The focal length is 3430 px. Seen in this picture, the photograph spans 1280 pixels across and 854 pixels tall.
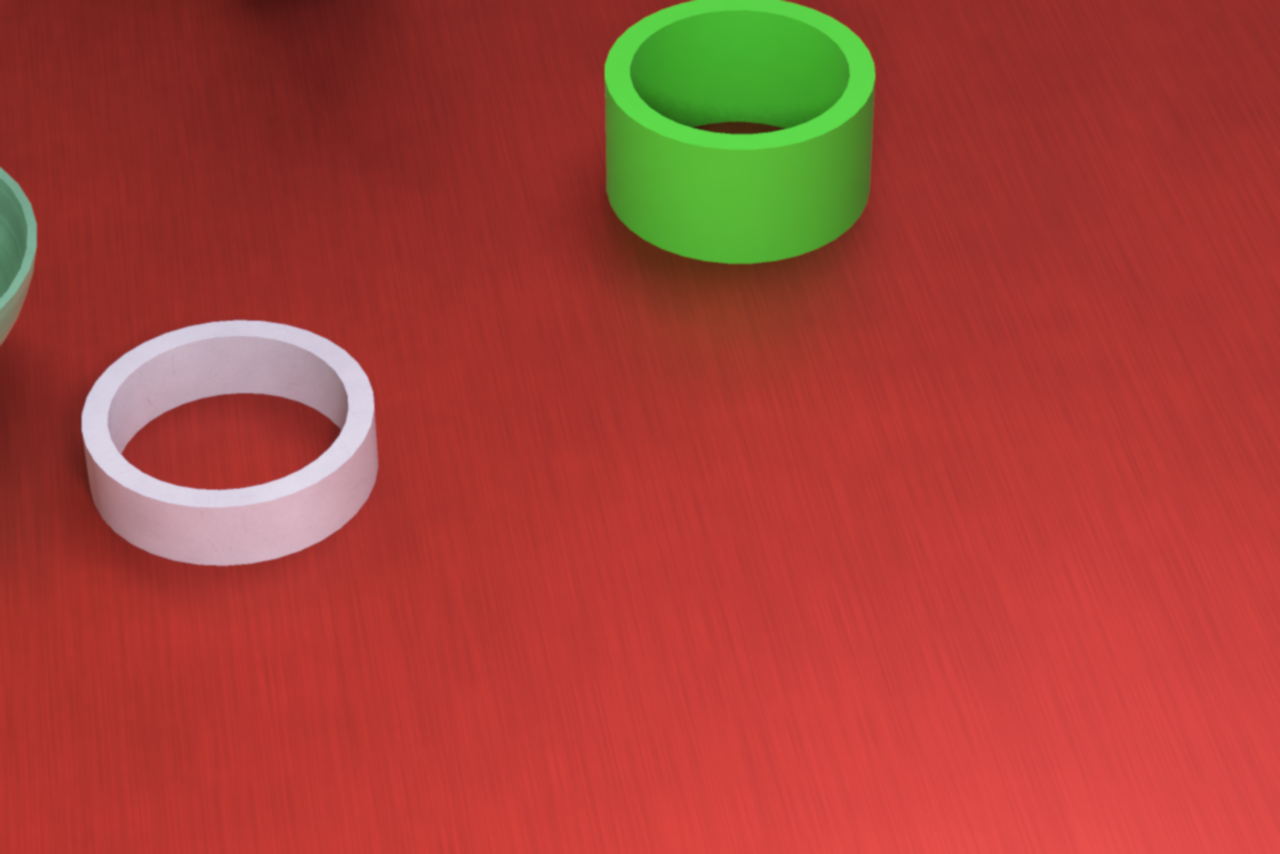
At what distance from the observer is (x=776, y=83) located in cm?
123.2

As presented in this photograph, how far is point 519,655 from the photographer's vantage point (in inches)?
40.71

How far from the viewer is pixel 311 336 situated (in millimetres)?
1113

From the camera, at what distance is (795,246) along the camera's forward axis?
1.181m

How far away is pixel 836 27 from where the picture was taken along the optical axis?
47.49 inches

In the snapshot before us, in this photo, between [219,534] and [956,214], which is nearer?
[219,534]

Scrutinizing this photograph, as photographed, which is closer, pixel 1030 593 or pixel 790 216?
pixel 1030 593

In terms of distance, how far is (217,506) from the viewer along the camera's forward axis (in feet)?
3.445

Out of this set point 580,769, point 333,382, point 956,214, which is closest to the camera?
point 580,769

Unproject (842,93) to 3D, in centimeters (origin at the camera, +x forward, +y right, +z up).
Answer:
(120.5, 7.1, 11.7)

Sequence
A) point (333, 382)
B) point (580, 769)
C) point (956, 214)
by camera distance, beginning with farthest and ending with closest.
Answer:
point (956, 214)
point (333, 382)
point (580, 769)

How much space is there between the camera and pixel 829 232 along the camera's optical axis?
118.7cm

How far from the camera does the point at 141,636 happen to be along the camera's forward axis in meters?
1.041

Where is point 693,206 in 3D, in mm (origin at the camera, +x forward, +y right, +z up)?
(1169, 18, 75)

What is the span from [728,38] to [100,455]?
0.292 m

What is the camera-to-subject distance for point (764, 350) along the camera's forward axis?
45.08 inches

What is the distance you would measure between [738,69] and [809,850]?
0.358m

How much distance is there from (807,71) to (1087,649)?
0.914ft

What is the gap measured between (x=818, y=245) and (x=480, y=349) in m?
0.127

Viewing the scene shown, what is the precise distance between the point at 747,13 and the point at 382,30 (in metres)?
0.155

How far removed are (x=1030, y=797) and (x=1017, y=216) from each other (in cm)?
28.0

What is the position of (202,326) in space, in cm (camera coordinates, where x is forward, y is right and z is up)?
(111.8, -14.2, 3.3)
